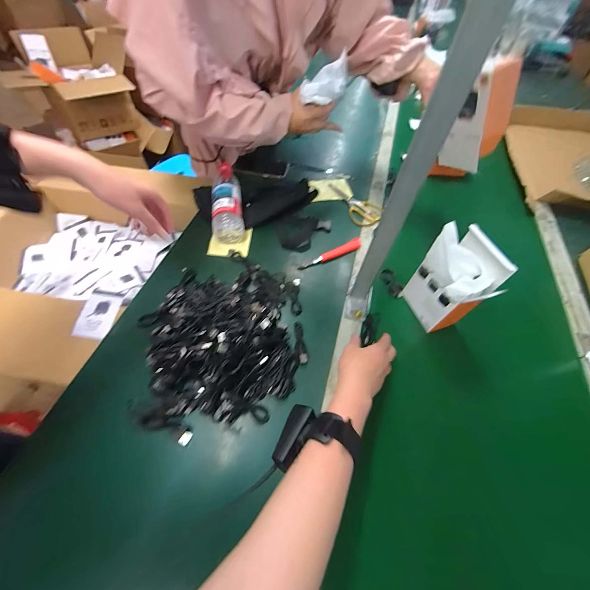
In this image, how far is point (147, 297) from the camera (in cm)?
53.0

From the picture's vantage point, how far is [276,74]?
0.629 meters

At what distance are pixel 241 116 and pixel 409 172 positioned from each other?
0.384 metres

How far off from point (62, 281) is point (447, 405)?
3.077 feet

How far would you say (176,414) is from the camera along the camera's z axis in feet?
1.320

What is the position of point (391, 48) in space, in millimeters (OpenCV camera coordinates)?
(202, -515, 558)

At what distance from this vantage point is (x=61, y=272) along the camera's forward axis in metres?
0.713

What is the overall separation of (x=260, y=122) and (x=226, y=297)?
0.365m

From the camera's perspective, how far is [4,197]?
0.979ft

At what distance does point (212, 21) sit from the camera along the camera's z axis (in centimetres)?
44.3

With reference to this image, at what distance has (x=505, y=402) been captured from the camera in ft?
1.488

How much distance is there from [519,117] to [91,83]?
191.4 cm

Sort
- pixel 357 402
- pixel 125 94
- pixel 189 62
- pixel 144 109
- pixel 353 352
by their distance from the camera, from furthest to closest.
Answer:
pixel 144 109, pixel 125 94, pixel 189 62, pixel 353 352, pixel 357 402

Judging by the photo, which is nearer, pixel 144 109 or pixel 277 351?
pixel 277 351

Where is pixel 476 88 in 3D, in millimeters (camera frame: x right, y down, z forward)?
(312, -355, 458)

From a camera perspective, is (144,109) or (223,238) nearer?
(223,238)

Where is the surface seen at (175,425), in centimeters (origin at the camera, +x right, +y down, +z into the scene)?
(-17.7, 19.4, 39.6)

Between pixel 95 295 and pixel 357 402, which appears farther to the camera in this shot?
pixel 95 295

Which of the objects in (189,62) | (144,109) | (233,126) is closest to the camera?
(189,62)

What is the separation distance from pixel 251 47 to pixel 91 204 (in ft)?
2.122

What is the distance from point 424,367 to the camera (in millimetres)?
533

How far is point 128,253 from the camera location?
76.7cm

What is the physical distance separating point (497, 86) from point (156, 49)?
55.9cm
